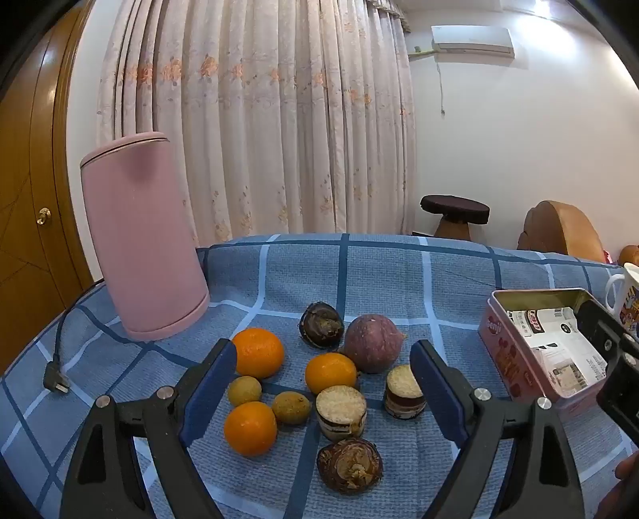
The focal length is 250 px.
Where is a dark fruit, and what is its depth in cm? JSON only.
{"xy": [320, 323], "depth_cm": 22.5}
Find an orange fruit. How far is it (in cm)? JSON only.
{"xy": [260, 350], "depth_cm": 18.6}
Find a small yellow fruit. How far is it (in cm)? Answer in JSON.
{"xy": [291, 408], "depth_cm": 15.0}
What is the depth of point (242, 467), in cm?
12.0
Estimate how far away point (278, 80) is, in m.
0.87
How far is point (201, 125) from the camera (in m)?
0.73
